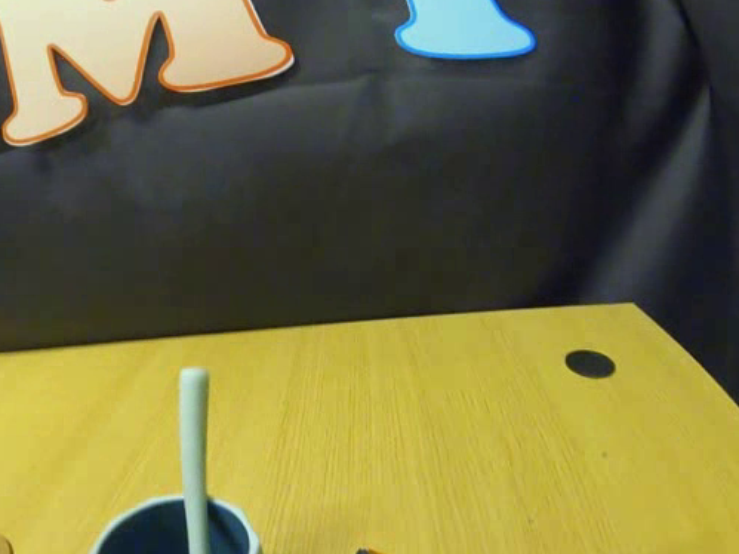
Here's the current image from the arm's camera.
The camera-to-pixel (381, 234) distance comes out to 21.9 inches.
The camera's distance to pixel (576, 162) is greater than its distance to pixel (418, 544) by 11.4 inches.
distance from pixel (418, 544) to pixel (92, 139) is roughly 22.2 inches
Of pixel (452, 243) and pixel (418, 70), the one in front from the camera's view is pixel (418, 70).
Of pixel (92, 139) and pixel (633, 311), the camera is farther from pixel (633, 311).
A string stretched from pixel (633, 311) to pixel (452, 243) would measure 10.8 inches.
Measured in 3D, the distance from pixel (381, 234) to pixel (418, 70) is 8.9 inches.
